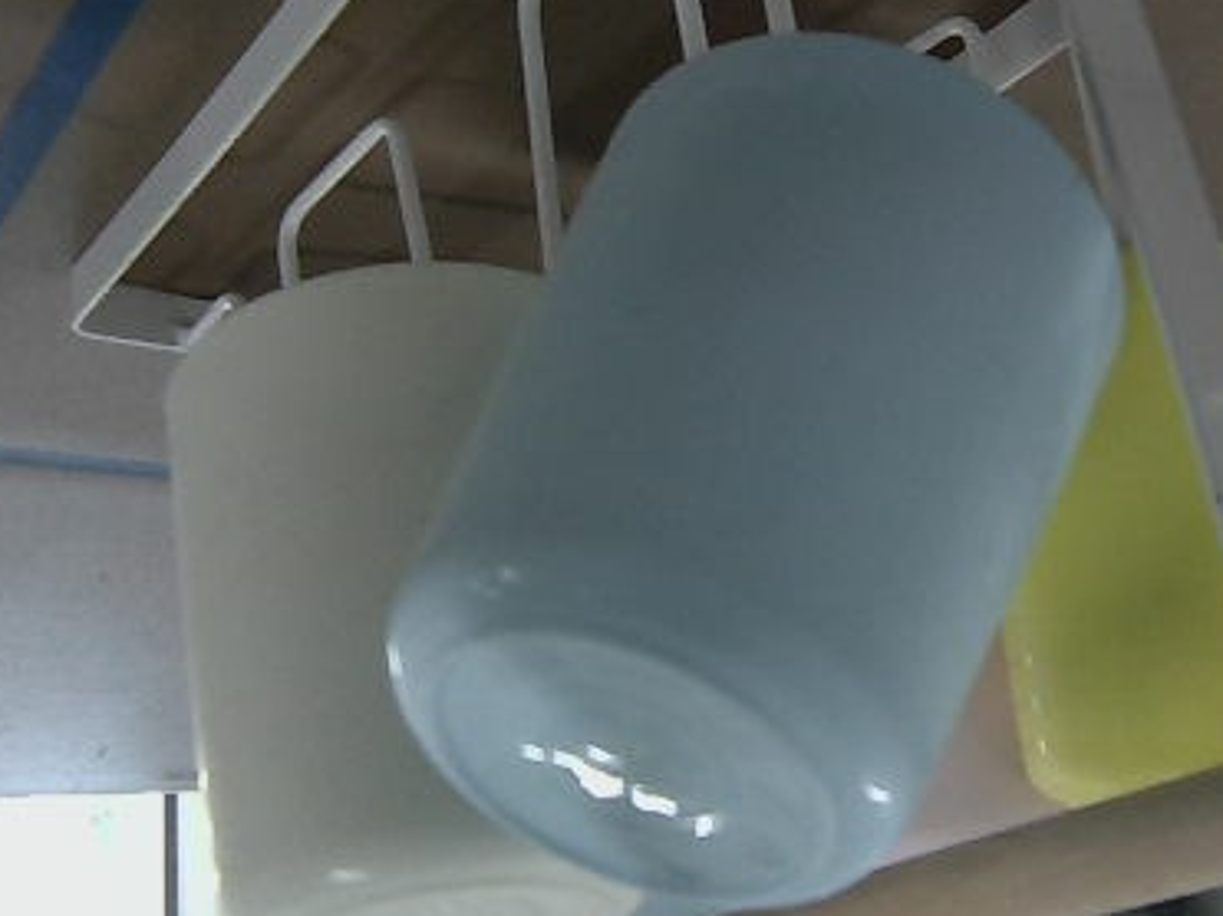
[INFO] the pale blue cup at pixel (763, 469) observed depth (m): 0.153
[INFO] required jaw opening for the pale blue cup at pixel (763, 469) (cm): 6.2
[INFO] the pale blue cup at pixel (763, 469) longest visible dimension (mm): 99
